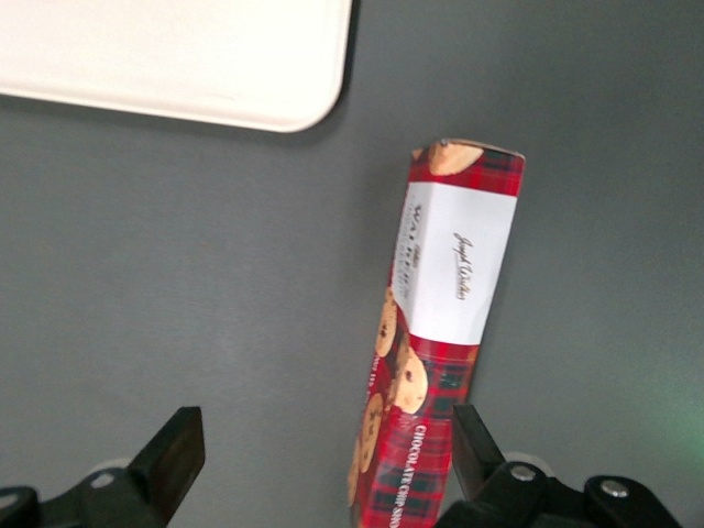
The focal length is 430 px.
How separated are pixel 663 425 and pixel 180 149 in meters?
0.40

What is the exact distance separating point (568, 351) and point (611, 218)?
9.7cm

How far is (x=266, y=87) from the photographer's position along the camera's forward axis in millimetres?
264

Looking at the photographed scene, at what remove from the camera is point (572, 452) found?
0.32 metres

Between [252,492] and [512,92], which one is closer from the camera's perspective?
[512,92]

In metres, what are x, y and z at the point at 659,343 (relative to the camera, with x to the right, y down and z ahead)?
(0.217, 0.053, 0.302)

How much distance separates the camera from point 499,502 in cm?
9.2

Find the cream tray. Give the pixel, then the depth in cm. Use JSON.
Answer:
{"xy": [166, 48], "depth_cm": 25.9}

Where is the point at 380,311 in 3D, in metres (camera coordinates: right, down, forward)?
(0.017, 0.029, 0.299)

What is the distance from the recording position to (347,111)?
27.2cm

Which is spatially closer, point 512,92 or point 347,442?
point 512,92

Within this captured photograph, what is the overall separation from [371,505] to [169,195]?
0.742ft

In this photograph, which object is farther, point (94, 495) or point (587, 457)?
point (587, 457)

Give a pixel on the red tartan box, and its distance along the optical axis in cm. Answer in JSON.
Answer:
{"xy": [446, 319], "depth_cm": 20.8}

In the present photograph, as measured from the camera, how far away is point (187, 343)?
30.4 centimetres

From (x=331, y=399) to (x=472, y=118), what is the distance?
21.7 centimetres

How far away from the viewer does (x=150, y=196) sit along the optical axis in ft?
0.93

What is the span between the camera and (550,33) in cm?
26.1

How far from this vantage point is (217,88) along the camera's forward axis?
0.26 metres
